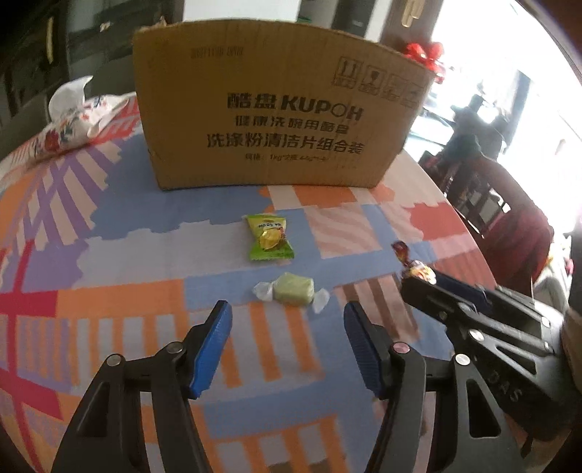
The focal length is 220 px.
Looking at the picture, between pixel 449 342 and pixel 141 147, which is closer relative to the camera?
pixel 449 342

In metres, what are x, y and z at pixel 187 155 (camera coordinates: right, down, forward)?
(-0.082, -0.075, 0.158)

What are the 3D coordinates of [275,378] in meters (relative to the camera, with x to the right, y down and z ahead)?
(-0.008, 0.080, 0.120)

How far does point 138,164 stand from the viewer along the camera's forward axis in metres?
0.204

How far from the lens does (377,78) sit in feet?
0.393

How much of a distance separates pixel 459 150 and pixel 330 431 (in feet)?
1.897

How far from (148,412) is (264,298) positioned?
113 mm

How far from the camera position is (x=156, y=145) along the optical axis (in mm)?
140

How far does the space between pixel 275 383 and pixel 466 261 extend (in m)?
0.245

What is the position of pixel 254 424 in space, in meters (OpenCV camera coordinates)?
(-0.020, 0.105, 0.101)

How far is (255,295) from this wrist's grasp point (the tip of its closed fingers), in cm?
2.8

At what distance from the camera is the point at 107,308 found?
0.389 ft

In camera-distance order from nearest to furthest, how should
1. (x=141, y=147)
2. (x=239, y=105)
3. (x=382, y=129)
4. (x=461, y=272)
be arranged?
(x=239, y=105) < (x=382, y=129) < (x=461, y=272) < (x=141, y=147)

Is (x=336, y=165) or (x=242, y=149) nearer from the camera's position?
(x=242, y=149)

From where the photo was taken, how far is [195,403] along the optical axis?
0.101 meters

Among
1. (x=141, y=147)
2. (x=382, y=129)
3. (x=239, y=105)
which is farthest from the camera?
(x=141, y=147)

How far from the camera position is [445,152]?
42.2cm

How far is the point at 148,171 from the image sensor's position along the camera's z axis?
19.9 centimetres

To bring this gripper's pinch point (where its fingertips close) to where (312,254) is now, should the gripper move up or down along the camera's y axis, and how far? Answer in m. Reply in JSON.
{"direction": "up", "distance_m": 0.030}

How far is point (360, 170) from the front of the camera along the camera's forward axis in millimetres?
208

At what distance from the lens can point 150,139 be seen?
0.439 ft

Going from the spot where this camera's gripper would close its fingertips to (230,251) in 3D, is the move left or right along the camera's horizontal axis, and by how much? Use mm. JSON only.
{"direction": "left", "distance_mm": 43}

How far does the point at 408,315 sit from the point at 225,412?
0.495 feet

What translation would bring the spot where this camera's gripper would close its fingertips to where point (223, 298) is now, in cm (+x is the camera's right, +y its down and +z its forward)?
(-4.3, -0.1, 1.3)

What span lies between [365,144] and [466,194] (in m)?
0.517

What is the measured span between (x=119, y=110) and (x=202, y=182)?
12.51 inches

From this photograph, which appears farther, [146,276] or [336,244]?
[336,244]
